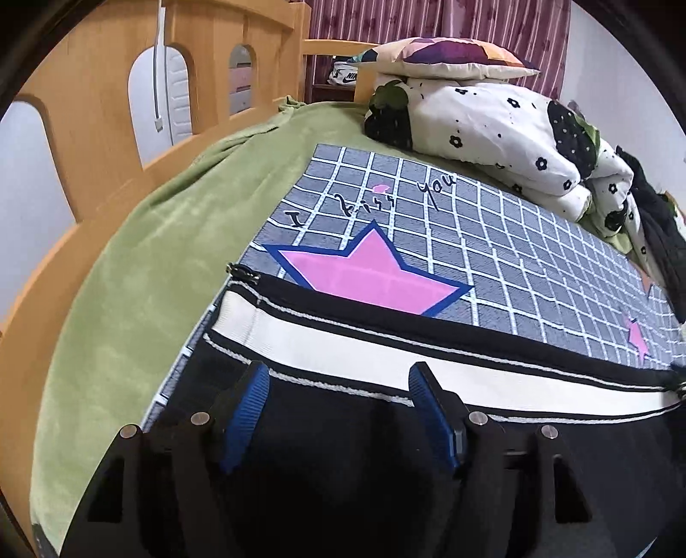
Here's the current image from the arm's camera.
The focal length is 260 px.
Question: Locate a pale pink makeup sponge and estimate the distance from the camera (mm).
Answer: Not in the image

Question: Does the camera see the spot at pixel (444, 165) at a greater distance than the grey grid-pattern mat at (472, 241)?
Answer: Yes

Question: How far is it from the bundled white floral duvet at (493, 129) over to the spot at pixel (412, 110) in mm? No need to be exact. Digits only.
Answer: 154

Question: What's the straight distance from the green blanket at (129, 279) over to the spot at pixel (273, 391) in mm? No need to be exact. Digits only.
Answer: 171

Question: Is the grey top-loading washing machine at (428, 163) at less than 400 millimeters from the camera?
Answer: Grey top-loading washing machine not found

